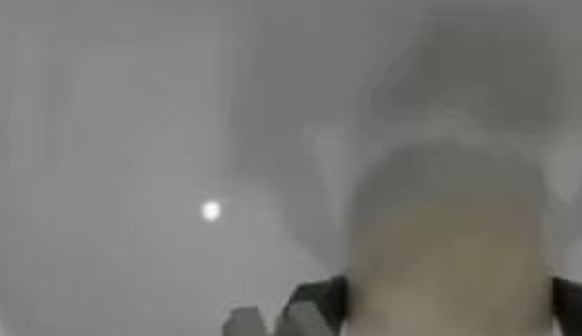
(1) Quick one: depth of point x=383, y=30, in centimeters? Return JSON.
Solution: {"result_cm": 22.6}
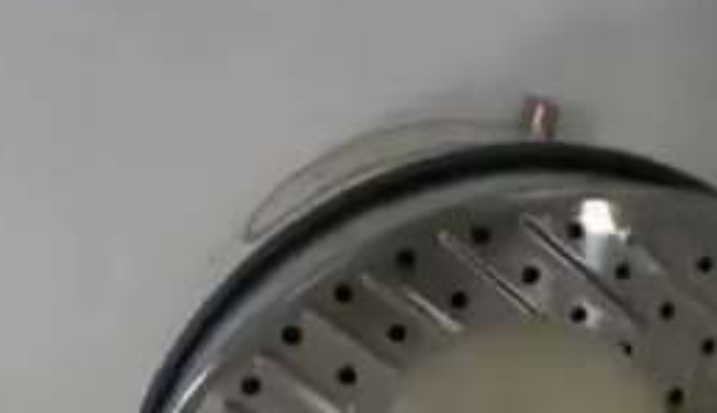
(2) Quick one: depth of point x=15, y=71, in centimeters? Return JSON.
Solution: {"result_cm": 43.5}
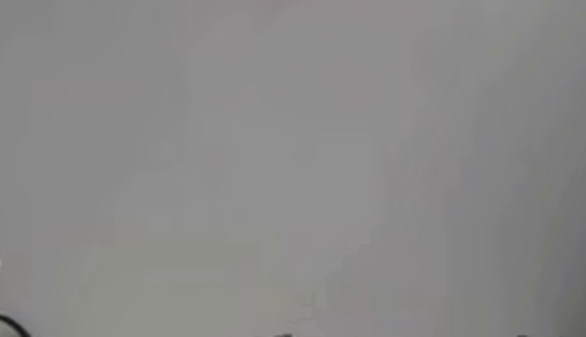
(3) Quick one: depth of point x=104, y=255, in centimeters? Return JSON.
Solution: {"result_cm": 68.2}
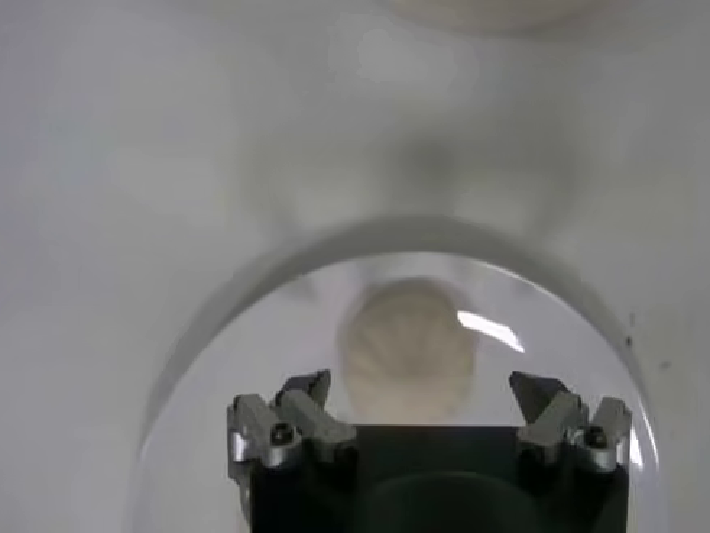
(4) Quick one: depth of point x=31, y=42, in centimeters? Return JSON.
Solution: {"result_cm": 28.9}
